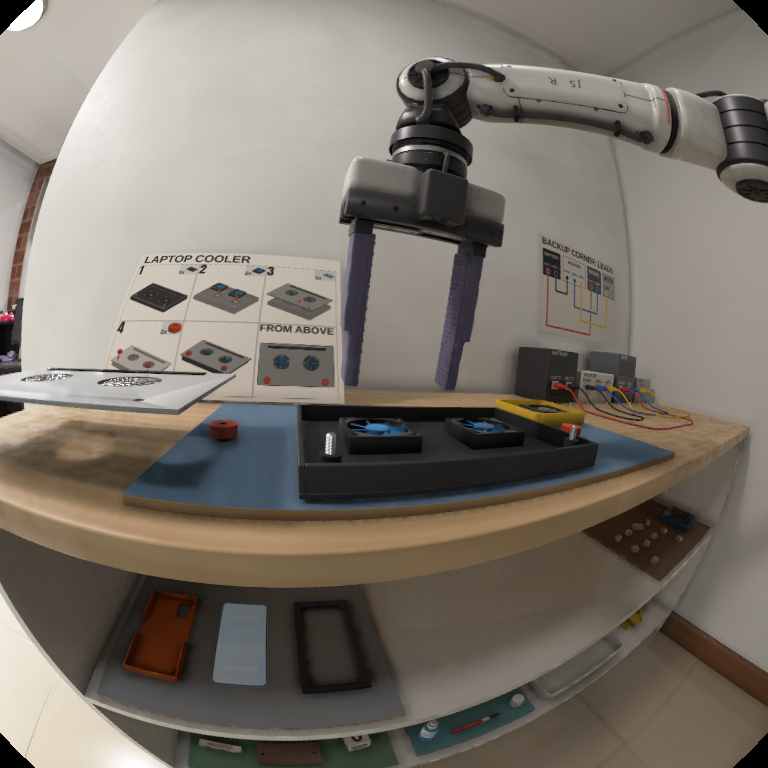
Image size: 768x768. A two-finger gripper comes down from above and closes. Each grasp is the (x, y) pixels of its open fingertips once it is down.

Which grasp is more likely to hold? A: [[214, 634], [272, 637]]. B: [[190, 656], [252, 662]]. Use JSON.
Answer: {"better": "A", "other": "slips"}

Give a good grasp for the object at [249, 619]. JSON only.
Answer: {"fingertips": [[211, 653], [272, 656]]}

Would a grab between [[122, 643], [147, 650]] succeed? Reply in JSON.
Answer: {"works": true}

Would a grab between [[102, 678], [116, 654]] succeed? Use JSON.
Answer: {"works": false, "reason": "misses"}

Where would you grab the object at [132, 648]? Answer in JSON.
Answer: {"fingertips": [[127, 684], [140, 659]]}

